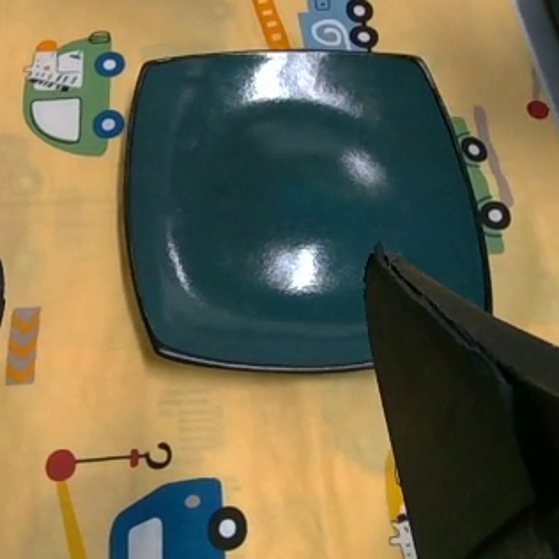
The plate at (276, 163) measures 18.5 cm across.
